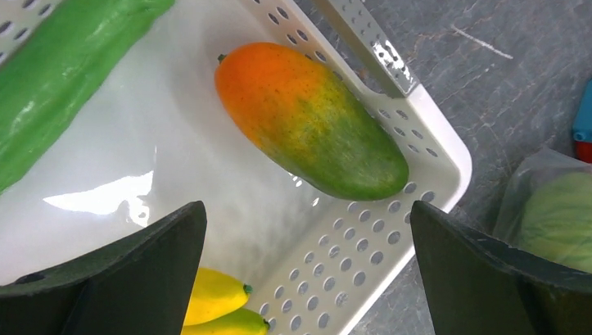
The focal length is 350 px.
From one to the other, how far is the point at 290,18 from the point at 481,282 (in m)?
0.146

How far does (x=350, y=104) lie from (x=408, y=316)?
0.221 metres

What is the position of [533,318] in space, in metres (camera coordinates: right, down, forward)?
(0.045, 0.029, 0.065)

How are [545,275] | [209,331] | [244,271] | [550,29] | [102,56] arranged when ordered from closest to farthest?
1. [545,275]
2. [102,56]
3. [209,331]
4. [244,271]
5. [550,29]

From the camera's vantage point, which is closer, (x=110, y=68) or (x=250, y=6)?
(x=110, y=68)

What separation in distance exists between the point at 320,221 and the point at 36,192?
0.550 feet

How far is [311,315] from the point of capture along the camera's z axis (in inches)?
7.90

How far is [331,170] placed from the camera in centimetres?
18.7

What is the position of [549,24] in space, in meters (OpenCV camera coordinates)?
(0.214, -0.120, 0.285)

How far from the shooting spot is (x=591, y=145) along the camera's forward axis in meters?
0.314

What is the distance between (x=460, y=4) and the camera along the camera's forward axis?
253mm

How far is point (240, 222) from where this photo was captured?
23.6 cm

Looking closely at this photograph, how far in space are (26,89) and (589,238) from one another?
0.372 metres

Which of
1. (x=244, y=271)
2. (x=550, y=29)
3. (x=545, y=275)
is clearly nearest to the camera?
(x=545, y=275)

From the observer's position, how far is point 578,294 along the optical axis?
5.4 centimetres

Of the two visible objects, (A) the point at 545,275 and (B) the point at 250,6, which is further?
(B) the point at 250,6

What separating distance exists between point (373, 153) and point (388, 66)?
0.169 feet

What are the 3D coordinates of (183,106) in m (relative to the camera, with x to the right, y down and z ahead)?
(-0.065, -0.035, 0.207)

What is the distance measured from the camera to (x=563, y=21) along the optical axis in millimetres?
289

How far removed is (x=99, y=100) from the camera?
0.193 meters

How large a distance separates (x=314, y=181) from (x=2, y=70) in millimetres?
153

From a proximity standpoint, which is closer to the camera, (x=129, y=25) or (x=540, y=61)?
(x=129, y=25)

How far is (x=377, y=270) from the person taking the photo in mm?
188
